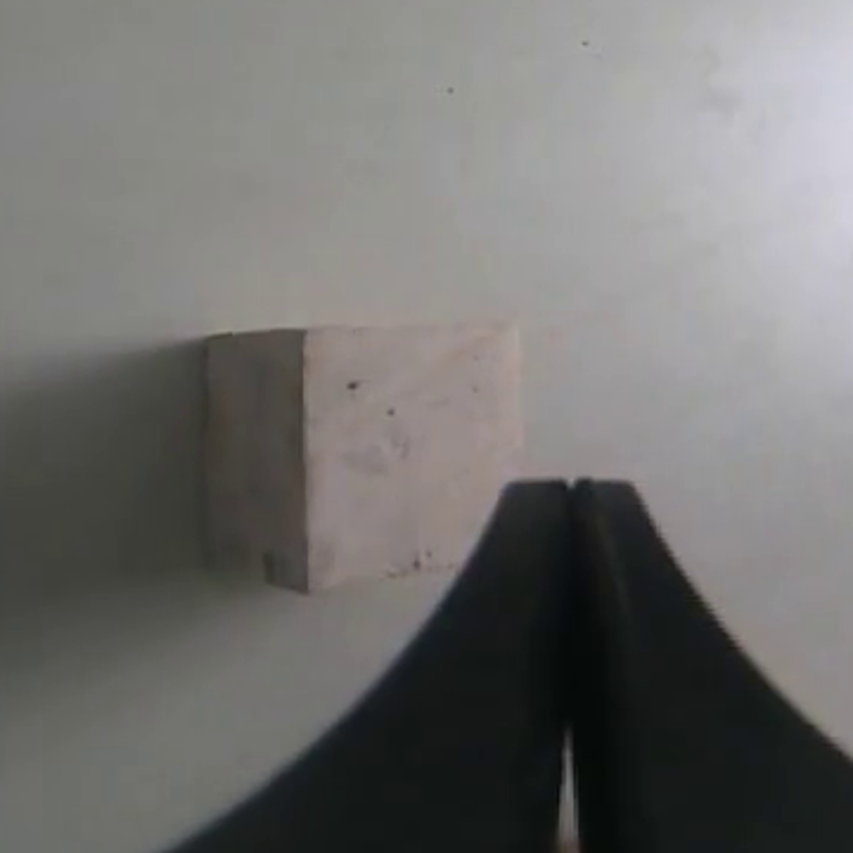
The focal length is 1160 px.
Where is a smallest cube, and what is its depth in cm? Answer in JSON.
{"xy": [361, 441], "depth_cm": 17.7}
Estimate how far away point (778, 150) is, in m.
0.307
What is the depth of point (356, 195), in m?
0.229
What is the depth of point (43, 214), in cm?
19.3
